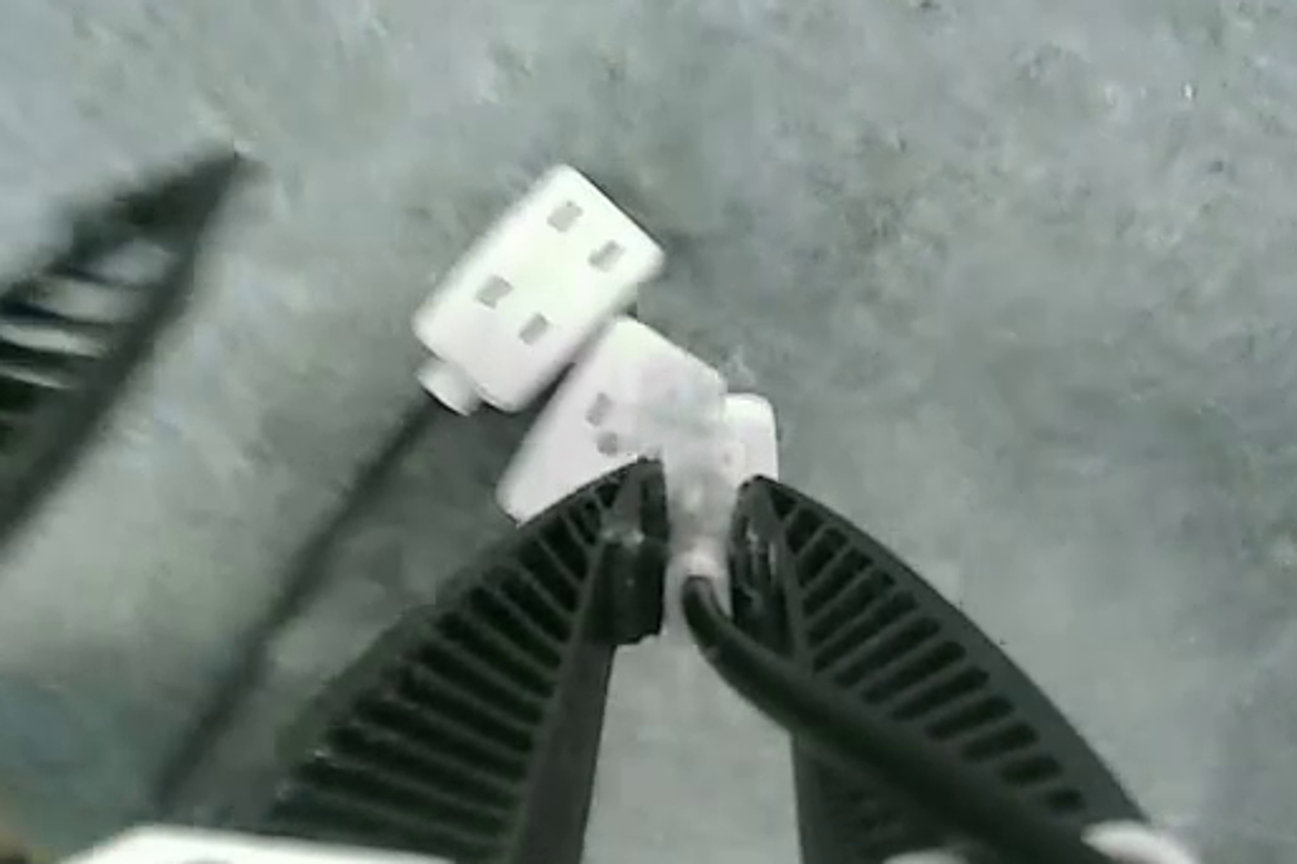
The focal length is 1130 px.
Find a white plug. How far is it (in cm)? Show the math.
Position in the image: (565, 258)
Edges: (435, 394), (615, 207)
Apparent size = √((615 − 435)² + (394 − 207)²) = 260 px
True size ≈ 5.7 cm
Distance = focal length × true size / apparent size = 1130 × 5.7 / 260 = 24.8 cm
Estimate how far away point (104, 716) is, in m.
0.256
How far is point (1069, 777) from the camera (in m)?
0.089
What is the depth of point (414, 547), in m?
0.261
